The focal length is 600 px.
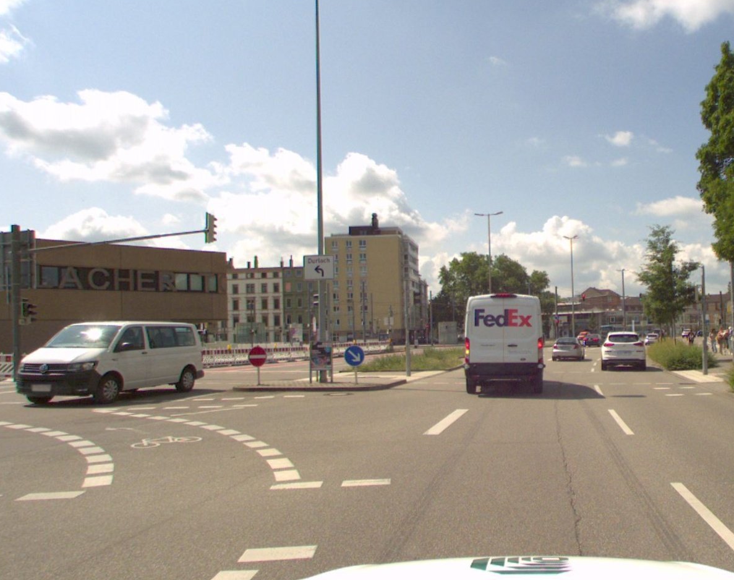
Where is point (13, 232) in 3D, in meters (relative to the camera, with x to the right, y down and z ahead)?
(-13.40, -2.12, 28.15)

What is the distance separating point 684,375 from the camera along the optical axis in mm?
19346

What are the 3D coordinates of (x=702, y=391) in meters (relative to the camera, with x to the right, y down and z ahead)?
(8.65, 2.56, 13.90)

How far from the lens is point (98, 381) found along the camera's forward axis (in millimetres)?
15774

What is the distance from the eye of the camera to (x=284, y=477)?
22.4 feet

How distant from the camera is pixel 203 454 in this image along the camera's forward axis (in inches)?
333

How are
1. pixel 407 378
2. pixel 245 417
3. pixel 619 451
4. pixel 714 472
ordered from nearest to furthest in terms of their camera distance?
pixel 714 472 → pixel 619 451 → pixel 245 417 → pixel 407 378

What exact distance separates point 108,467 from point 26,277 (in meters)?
22.8

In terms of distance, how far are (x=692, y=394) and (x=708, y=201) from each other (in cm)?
1901

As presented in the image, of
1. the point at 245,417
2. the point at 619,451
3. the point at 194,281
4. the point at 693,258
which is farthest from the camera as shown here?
the point at 194,281

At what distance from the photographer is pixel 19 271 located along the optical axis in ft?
93.2

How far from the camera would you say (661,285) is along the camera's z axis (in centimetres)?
2674

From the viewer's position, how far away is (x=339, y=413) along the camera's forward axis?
479 inches

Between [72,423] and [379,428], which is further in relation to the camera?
[72,423]

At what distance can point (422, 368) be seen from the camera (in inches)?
1025

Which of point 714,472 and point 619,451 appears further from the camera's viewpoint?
point 619,451

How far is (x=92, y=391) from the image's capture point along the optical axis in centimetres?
1572

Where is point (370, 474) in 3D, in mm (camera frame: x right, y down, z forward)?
(90, 2019, 6695)

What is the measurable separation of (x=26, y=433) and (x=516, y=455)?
27.1 feet

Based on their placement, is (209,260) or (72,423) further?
(209,260)

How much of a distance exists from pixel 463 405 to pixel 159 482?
714 centimetres

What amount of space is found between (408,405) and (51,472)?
692 cm

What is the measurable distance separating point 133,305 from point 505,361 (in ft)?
110
